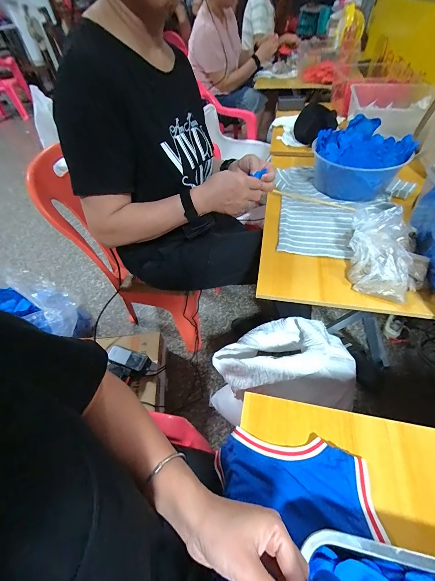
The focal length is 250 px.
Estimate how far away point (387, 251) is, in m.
0.45
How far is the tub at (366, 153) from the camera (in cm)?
72.2
